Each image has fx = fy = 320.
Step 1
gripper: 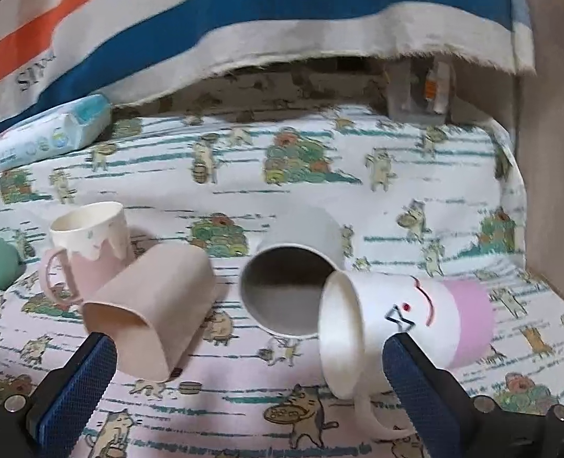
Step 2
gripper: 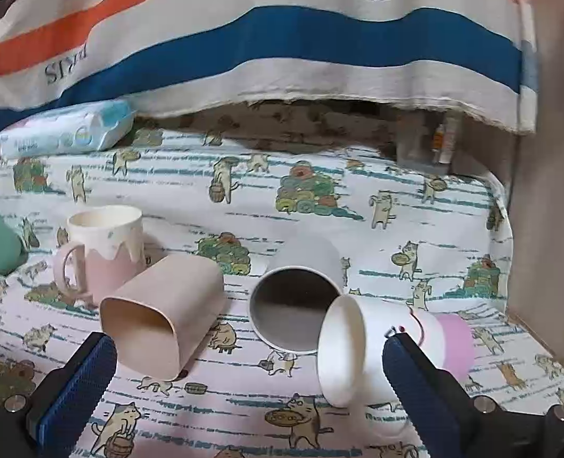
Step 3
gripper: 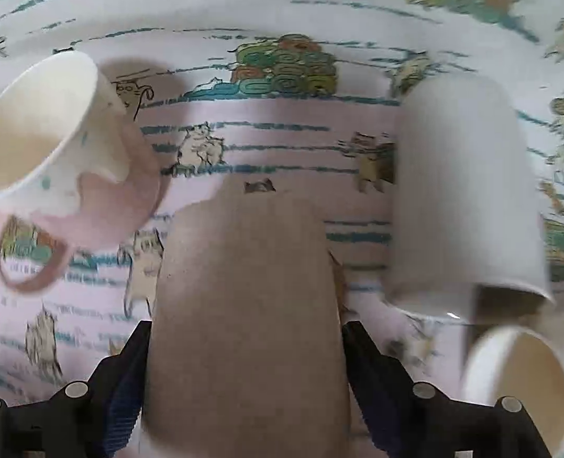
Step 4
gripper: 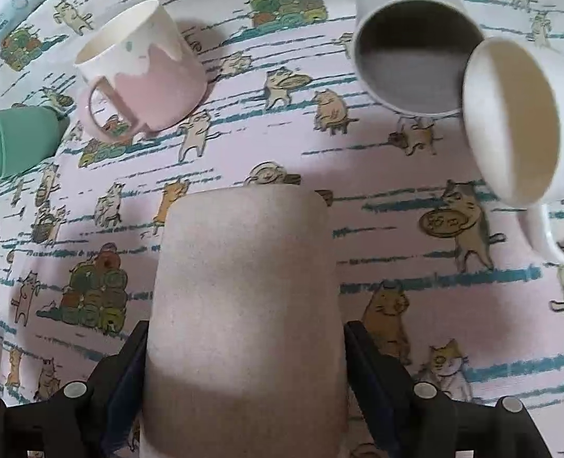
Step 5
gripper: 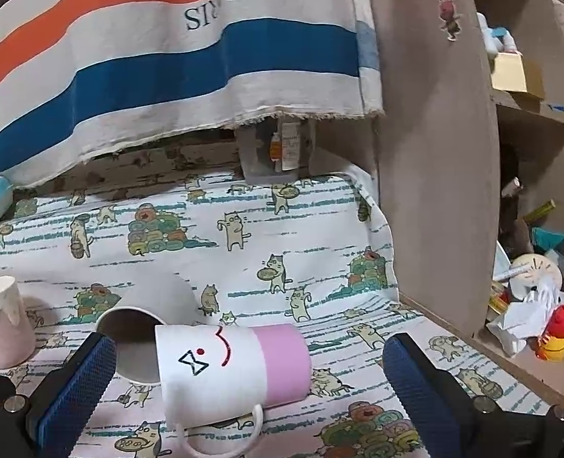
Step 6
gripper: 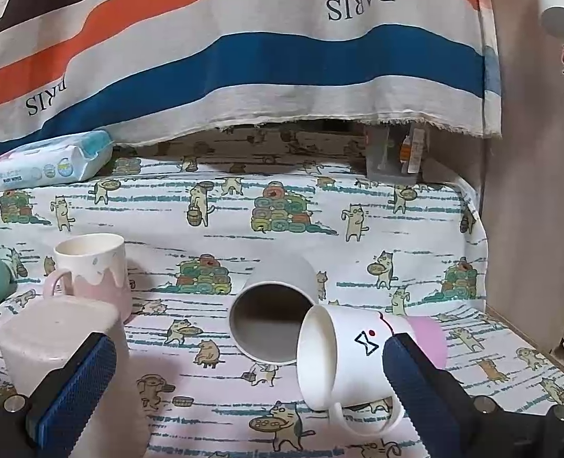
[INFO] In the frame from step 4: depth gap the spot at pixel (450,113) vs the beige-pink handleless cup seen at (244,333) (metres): 0.087
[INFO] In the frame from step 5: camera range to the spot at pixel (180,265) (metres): 0.389
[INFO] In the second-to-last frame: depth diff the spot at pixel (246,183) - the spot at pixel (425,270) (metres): 0.061
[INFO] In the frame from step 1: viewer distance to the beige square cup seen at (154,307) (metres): 0.187
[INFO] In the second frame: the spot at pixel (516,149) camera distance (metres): 0.366
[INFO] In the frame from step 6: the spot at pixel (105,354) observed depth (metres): 0.094
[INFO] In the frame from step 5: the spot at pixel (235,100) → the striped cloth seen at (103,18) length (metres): 0.199
